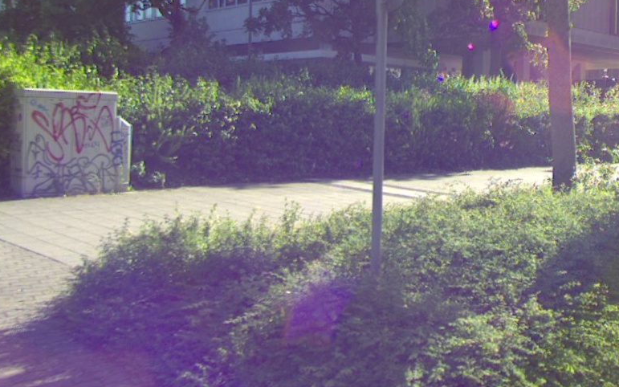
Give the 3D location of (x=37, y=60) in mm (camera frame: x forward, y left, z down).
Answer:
(14711, 4871, -2328)

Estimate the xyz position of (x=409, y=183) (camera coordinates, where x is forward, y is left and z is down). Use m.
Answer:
(14.58, -1.85, -0.18)

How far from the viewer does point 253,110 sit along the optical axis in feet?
48.5

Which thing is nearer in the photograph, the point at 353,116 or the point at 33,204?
the point at 33,204

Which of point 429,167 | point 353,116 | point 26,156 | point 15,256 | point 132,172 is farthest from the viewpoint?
point 429,167

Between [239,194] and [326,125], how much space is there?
4004mm

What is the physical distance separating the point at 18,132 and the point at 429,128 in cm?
911

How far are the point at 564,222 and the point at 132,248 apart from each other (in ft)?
9.95

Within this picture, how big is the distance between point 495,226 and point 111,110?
8466 mm

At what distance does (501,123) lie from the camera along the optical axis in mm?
19675

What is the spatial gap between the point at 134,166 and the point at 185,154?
1.40 m

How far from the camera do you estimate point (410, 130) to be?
685 inches

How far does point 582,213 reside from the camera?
238 inches

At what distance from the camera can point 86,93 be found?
12.1m

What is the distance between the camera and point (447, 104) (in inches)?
712

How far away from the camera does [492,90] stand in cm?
2257

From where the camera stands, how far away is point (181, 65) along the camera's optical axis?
55.6 ft

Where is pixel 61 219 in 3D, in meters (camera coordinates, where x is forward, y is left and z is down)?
(9.69, 2.88, 0.28)

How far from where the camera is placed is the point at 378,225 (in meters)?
5.83

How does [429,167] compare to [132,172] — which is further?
[429,167]

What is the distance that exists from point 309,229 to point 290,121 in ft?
29.2

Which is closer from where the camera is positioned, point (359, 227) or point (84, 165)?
point (359, 227)

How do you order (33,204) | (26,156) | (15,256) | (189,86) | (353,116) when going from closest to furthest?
1. (15,256)
2. (33,204)
3. (26,156)
4. (189,86)
5. (353,116)
